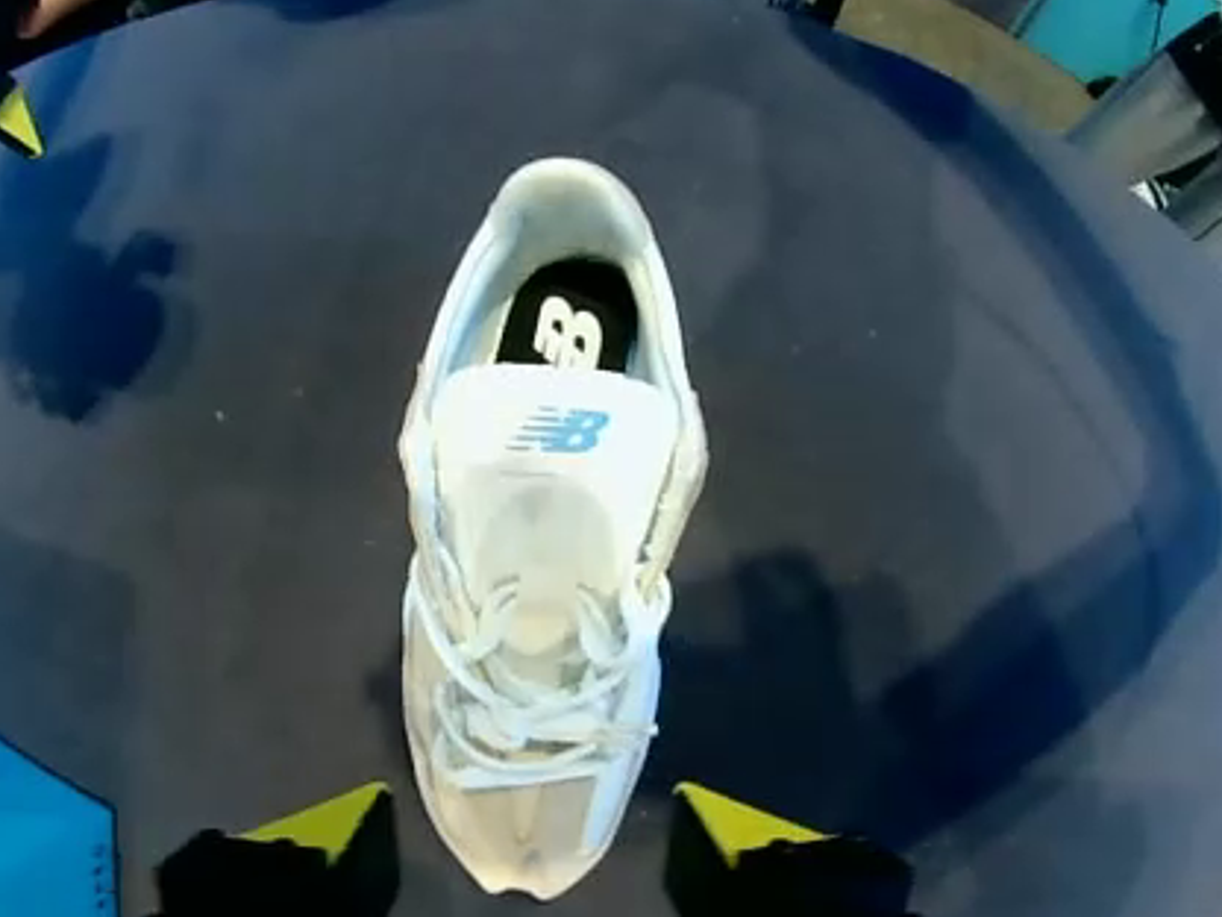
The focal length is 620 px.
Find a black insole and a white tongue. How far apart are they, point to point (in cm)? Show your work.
Black insole: pixel (571, 298), depth ≈ 23.5 cm
White tongue: pixel (550, 454), depth ≈ 18.0 cm
Difference in the image plane ≈ 7.4 cm
Depth difference = 23.5 − 18.0 = 5.5 cm
Distance = √(difference in the image plane² + depth difference²) = √(7.4² + 5.5²) = 9.2 cm
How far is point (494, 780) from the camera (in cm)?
20.9
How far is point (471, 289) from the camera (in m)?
0.211
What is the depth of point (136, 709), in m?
0.295
